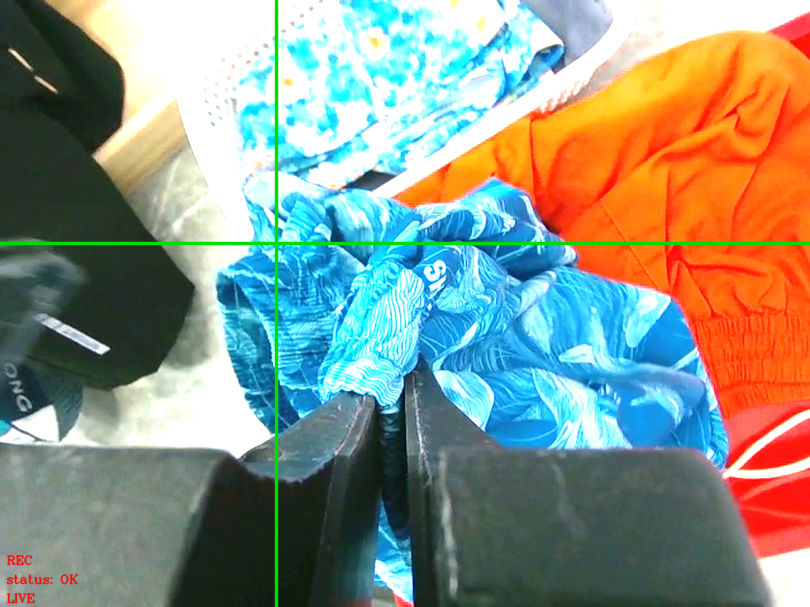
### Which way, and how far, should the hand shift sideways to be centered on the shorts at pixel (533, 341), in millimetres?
50 to the right

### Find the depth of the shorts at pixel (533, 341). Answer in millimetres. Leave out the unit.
189

